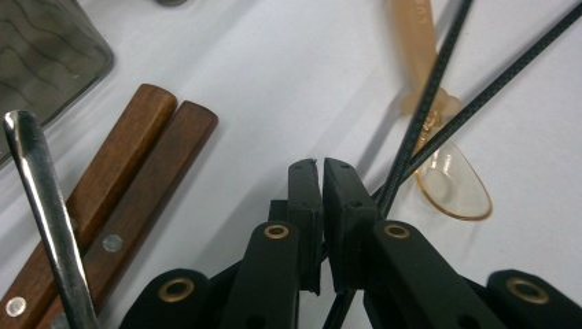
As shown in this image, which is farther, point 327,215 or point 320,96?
point 320,96

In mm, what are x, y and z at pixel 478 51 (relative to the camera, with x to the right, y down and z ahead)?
(98, -59, 155)

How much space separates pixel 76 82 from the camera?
126mm

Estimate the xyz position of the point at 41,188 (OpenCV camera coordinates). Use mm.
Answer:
(-84, 8, 100)

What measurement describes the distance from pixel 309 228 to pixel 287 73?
0.091 meters

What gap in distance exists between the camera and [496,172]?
13.2cm

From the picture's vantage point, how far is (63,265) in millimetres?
97

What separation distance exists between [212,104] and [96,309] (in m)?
0.089

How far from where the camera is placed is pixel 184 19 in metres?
0.151

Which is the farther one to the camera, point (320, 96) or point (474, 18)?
point (474, 18)

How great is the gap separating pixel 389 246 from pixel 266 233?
0.027 m

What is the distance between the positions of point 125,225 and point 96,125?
0.052m

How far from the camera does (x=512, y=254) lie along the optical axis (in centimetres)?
12.0

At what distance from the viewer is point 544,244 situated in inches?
4.81

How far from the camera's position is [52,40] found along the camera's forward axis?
10.8 cm

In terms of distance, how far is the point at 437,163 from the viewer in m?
0.132

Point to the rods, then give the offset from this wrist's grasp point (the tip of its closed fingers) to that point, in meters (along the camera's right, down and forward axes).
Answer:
(430, 91), offset (0.051, -0.040, 0.016)

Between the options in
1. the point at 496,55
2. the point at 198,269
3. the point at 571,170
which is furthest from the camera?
the point at 496,55
